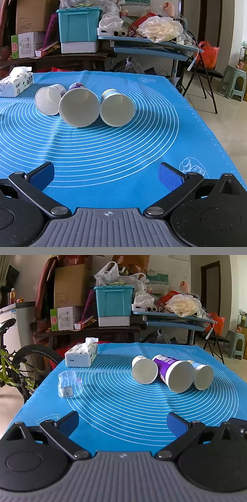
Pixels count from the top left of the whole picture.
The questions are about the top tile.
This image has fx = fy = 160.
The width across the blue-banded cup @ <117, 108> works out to 7.1cm.
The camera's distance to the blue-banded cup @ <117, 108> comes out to 31.1cm.
